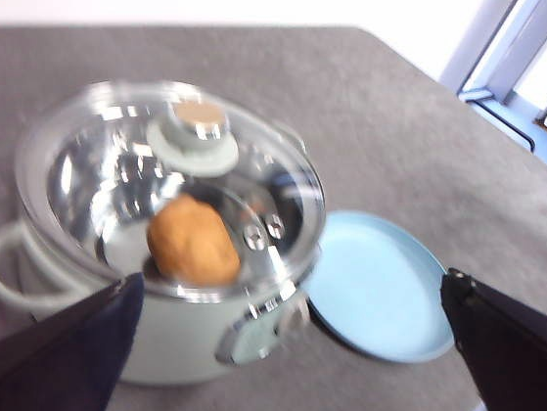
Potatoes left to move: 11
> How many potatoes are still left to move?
There are 11 potatoes left to move.
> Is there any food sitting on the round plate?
No, the plate is empty.
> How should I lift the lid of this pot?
Hold it by the knob on top and lift it gently, keeping it level so the glass doesn't knock against anything.
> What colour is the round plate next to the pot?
The plate is light blue.
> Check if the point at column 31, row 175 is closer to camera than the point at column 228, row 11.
yes
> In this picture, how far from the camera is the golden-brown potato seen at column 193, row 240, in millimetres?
The golden-brown potato seen at column 193, row 240 sits about 364 millimetres away.
